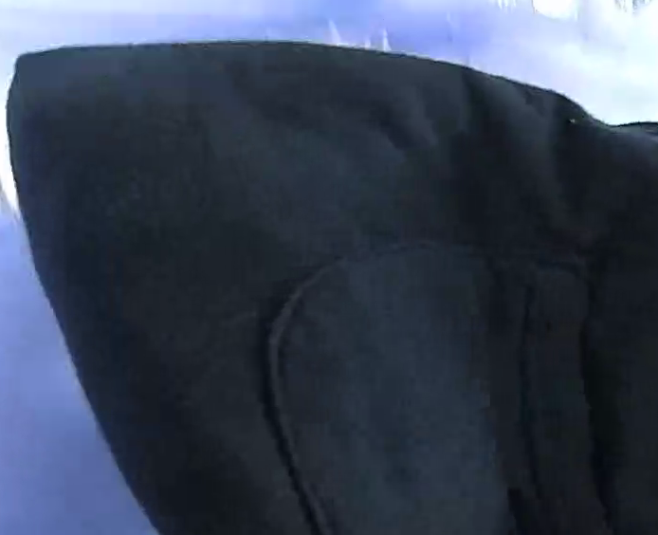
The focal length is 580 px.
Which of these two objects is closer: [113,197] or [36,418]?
[113,197]

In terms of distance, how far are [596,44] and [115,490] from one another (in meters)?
0.59

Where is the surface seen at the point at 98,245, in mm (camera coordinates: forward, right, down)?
(89, -37, -5)

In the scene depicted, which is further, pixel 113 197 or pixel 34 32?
pixel 34 32

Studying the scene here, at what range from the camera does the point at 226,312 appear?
93 mm

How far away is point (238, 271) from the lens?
95 millimetres

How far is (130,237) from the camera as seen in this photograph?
0.296ft

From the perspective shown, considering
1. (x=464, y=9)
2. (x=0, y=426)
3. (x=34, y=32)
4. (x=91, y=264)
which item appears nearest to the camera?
(x=91, y=264)

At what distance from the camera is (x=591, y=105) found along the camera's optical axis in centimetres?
50.0

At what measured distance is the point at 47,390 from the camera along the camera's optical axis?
0.23 m

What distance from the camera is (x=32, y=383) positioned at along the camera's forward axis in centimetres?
22.5

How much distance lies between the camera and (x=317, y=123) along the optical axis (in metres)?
0.11

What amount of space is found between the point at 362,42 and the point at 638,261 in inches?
12.15

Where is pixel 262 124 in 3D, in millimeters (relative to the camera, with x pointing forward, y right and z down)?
(102, -12, -26)

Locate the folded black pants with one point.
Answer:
[381,324]

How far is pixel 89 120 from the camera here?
0.300 feet

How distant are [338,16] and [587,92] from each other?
266mm

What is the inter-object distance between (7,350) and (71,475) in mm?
61
